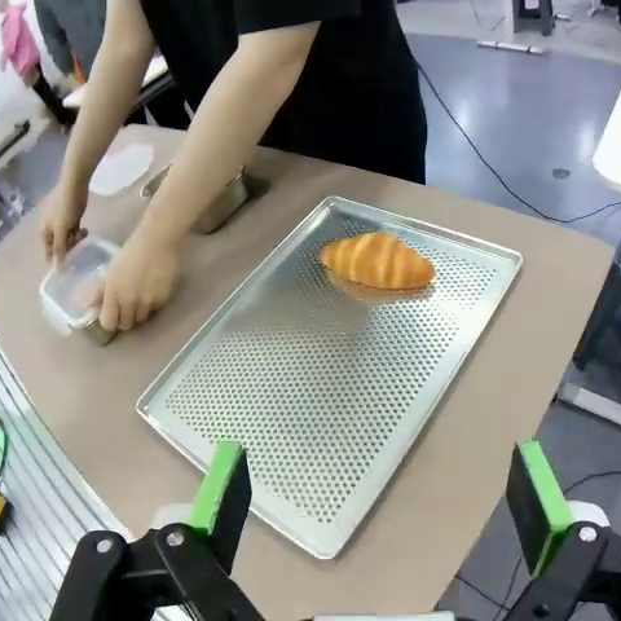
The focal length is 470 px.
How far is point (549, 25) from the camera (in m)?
3.053
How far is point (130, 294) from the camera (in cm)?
54.6
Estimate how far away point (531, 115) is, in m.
2.331
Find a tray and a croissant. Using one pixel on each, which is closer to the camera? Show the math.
Tray: pixel (299, 414), depth ≈ 47.9 cm
Croissant: pixel (377, 260), depth ≈ 53.5 cm
Comparison: 47.9 < 53.5
Answer: tray
